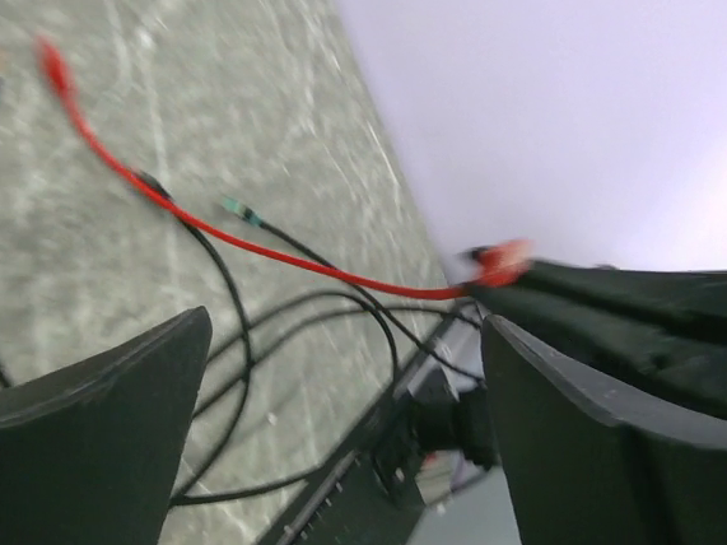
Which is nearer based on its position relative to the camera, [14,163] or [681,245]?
[14,163]

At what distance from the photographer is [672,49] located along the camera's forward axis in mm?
594

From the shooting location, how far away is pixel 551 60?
0.659 metres

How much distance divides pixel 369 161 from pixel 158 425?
0.623 meters

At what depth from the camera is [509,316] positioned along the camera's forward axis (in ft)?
0.698

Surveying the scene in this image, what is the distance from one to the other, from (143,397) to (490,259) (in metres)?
0.146

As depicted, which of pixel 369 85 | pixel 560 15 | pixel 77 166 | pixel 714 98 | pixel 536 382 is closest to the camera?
pixel 536 382

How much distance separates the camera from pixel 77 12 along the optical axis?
1.295ft

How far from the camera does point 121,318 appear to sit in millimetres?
369

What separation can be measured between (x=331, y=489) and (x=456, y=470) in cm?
23.1

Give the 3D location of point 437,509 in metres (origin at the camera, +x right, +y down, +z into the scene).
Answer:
(0.093, 0.298, 0.628)

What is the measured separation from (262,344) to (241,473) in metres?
0.112

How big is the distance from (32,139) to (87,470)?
345 mm

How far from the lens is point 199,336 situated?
5.57 inches

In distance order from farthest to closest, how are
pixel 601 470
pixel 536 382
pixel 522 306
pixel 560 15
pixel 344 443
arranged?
pixel 560 15 → pixel 344 443 → pixel 522 306 → pixel 536 382 → pixel 601 470

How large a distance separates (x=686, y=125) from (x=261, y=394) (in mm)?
602

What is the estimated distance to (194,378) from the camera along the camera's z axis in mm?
137

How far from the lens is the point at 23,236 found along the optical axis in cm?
32.8

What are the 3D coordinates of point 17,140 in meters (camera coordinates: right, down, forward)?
(-0.238, -0.091, 0.338)

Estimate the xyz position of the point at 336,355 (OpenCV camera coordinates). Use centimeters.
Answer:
(-2.9, 9.1, 54.9)

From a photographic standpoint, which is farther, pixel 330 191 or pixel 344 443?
pixel 330 191

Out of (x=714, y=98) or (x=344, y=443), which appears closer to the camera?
(x=344, y=443)

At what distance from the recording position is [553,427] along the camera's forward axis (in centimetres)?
9.3
